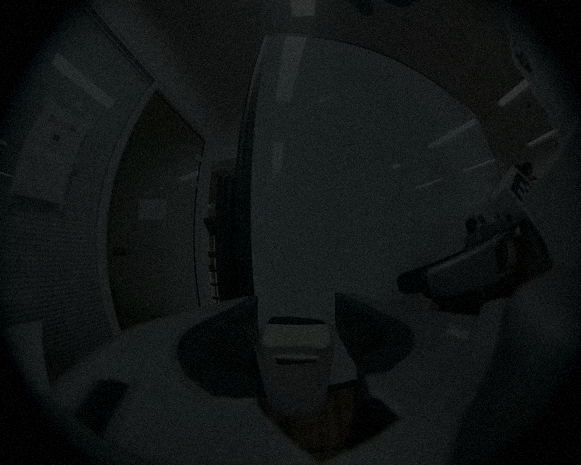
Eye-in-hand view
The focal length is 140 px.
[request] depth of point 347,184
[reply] 0.166 m
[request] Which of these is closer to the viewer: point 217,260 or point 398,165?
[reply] point 217,260
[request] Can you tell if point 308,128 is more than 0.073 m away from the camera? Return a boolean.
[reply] true
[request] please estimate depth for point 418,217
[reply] 0.169 m
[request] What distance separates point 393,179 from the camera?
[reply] 0.170 m
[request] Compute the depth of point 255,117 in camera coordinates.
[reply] 0.162 m
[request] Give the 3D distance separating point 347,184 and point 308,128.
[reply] 0.099 m
